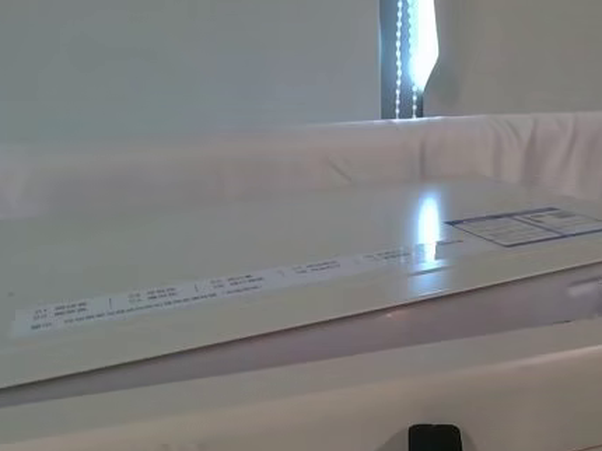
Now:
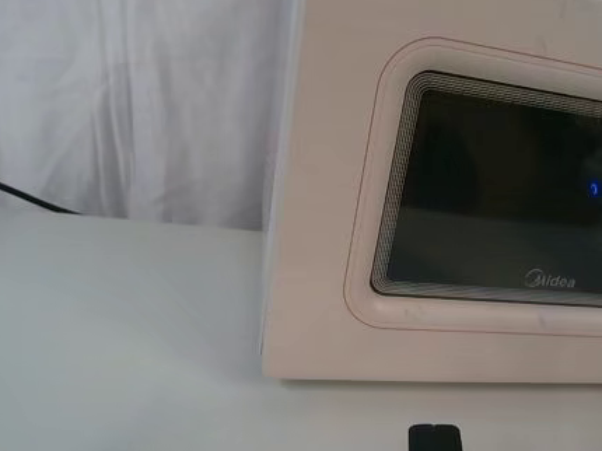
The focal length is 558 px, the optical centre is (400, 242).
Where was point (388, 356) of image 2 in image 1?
out of view
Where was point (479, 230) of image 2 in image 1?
out of view
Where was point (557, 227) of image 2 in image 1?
out of view
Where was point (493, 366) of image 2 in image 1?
out of view
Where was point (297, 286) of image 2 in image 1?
out of view
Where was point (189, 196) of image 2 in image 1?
out of view
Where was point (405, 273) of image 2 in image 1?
out of view
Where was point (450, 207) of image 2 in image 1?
out of view
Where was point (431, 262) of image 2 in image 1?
out of view
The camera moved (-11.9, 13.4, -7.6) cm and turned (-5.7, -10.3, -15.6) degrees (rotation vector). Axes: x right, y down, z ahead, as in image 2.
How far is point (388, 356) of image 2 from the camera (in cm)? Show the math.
Same point in image 1: out of view, so can't triangulate
Depth by eye ≈ 32.7 cm
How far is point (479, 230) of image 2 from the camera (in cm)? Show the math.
Same point in image 1: out of view, so can't triangulate
Depth by eye ≈ 31.2 cm
